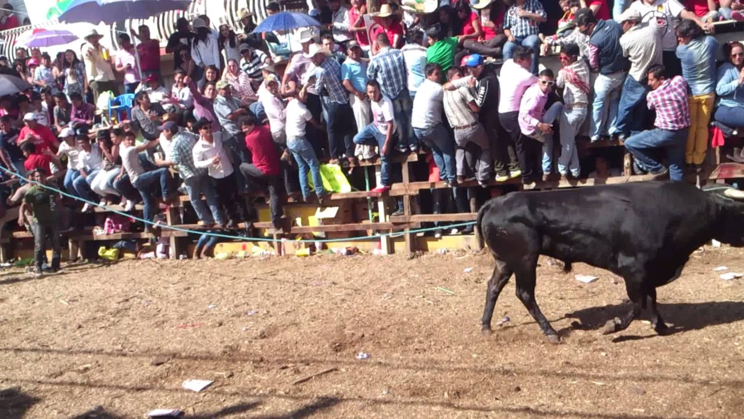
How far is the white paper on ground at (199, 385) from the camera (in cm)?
721.1
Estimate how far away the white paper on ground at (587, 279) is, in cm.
967.2
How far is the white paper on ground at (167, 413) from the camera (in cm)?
657.0
